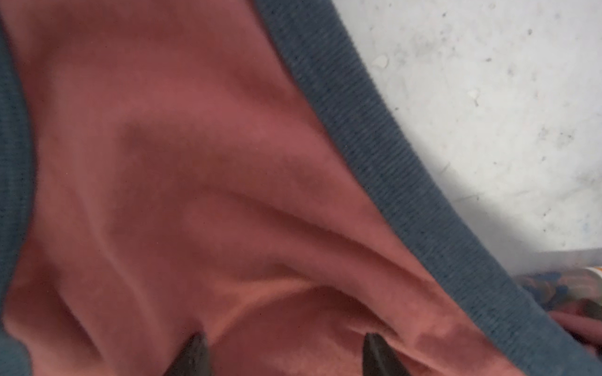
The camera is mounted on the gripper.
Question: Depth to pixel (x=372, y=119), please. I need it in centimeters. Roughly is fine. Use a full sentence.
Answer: Pixel (x=372, y=119) lies at roughly 9 cm from the camera.

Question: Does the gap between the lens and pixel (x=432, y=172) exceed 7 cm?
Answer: Yes.

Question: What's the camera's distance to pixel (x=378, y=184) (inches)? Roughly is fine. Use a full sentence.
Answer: The range from the camera to pixel (x=378, y=184) is 4 in.

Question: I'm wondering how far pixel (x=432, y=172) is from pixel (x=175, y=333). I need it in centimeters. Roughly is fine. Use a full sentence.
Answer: Pixel (x=432, y=172) lies at a distance from pixel (x=175, y=333) of about 9 cm.

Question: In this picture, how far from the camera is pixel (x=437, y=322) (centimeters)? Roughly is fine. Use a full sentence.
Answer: The depth of pixel (x=437, y=322) is 11 cm.

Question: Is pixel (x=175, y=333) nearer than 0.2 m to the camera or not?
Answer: Yes.

